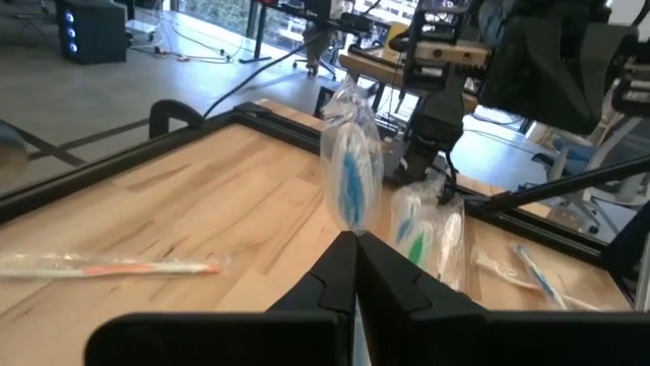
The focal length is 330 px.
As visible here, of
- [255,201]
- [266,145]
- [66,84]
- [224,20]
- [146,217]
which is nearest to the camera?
[146,217]

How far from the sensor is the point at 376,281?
0.077 m

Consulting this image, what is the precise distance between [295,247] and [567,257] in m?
0.469

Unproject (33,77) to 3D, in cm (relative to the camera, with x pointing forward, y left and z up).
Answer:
(244.4, 220.9, 81.2)

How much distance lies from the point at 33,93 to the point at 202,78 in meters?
1.445

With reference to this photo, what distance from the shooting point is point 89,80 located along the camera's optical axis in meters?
2.664

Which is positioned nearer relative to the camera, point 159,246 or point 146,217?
point 159,246

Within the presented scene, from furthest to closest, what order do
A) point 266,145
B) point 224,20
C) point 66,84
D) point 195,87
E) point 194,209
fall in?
point 224,20
point 195,87
point 66,84
point 266,145
point 194,209

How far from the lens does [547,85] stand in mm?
179

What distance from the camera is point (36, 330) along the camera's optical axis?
0.817 feet

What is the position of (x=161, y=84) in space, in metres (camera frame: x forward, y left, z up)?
(2.985, 1.508, 0.923)

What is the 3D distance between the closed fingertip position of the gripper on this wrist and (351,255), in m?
0.026

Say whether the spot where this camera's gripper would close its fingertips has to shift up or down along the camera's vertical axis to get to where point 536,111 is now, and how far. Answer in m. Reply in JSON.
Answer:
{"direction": "up", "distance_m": 0.062}

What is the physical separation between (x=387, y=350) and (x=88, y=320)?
293 millimetres

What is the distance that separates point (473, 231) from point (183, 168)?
1.547 feet

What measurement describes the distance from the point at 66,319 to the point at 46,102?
265.7 cm

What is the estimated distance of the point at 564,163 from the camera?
2.032 m

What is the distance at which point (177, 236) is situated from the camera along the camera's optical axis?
368 mm

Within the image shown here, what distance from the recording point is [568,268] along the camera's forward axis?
52.1 centimetres

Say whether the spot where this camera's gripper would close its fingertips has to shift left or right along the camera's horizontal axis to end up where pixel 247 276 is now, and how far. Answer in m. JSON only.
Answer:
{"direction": "left", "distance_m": 0.094}

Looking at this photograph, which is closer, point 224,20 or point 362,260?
point 362,260

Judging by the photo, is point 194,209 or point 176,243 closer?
point 176,243

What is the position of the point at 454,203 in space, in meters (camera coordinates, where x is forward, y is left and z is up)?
(0.583, -0.226, -0.032)

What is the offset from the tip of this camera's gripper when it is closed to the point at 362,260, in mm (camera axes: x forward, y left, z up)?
(-22, 1, -1)

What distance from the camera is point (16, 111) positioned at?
2015mm

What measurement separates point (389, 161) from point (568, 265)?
33.9cm

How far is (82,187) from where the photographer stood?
390 mm
